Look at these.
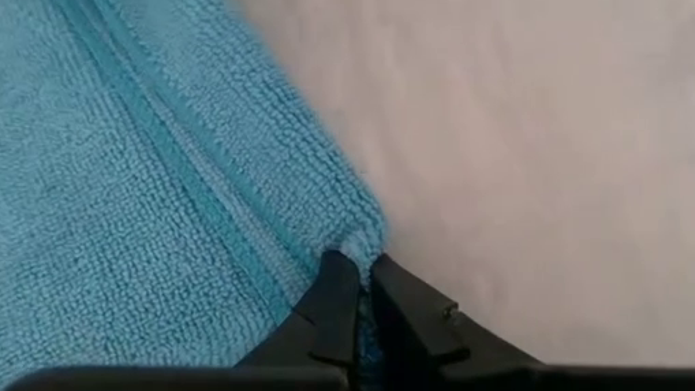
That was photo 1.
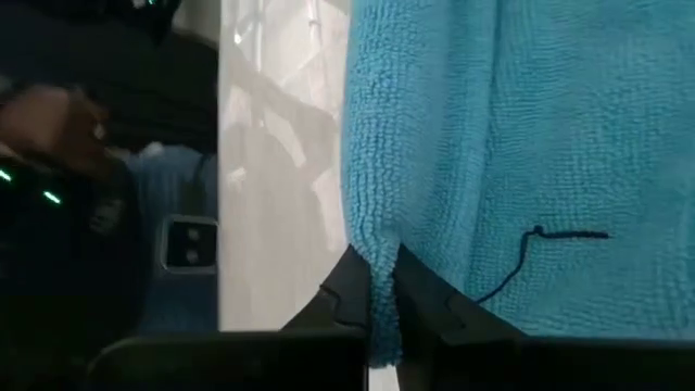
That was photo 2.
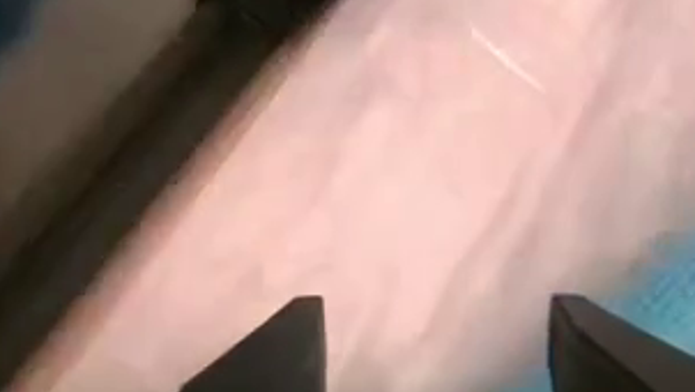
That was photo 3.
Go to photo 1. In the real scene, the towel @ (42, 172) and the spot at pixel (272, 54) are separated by 8 centimeters, point to point.
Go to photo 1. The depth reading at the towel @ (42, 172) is 12 centimeters.
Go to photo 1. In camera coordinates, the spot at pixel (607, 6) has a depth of 13 centimeters.
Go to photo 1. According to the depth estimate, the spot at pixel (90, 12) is 13 centimeters from the camera.
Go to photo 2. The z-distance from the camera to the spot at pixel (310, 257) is 20 centimeters.
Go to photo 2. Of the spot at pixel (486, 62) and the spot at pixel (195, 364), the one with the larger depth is the spot at pixel (486, 62).
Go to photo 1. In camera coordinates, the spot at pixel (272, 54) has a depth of 12 centimeters.
